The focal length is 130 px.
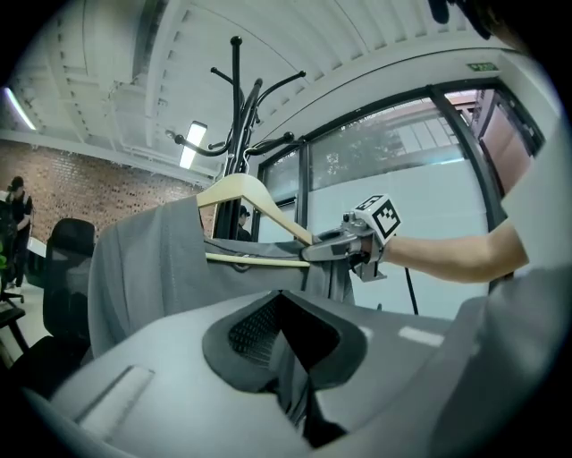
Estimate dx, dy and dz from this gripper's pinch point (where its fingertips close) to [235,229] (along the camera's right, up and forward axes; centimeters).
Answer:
(-10.0, 5.0, 14.2)

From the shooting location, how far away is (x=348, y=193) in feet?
3.79

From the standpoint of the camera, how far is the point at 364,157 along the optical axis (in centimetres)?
107.9

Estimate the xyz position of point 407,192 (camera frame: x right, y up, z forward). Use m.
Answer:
(0.937, 0.263, 0.793)

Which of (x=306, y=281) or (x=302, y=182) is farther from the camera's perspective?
(x=302, y=182)

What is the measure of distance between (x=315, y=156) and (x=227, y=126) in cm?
142.9

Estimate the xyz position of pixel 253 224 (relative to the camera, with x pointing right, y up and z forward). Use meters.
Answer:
(-0.465, 0.053, 2.057)

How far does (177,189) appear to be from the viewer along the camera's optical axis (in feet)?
7.78

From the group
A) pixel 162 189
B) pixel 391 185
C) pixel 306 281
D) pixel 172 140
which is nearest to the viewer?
pixel 306 281

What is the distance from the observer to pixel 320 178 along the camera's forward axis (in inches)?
55.70

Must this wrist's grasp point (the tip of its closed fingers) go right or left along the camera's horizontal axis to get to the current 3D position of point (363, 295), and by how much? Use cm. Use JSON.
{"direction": "right", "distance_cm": 61.9}

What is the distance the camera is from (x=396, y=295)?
0.73m

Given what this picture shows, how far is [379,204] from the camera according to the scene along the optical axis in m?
0.19

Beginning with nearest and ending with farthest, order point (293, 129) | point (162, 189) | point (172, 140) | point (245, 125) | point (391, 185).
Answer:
point (245, 125)
point (391, 185)
point (293, 129)
point (172, 140)
point (162, 189)

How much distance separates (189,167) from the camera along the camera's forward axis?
7.284ft

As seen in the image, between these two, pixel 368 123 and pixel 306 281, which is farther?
pixel 368 123

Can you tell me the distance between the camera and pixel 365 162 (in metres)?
1.06

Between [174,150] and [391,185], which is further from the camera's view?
[174,150]

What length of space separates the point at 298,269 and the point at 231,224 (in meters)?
0.15

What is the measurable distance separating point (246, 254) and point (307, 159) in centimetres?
165.8

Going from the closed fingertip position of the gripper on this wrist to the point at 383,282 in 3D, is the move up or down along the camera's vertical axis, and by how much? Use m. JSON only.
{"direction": "down", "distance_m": 0.351}

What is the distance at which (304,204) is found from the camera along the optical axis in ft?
4.73

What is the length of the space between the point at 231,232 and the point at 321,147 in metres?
1.68

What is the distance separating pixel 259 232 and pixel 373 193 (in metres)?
1.55

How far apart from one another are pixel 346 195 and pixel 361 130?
76.3cm

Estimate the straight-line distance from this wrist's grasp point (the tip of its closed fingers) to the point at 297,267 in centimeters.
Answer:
12.2

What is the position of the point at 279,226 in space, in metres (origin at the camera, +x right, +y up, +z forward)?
(-0.052, 0.009, 1.722)
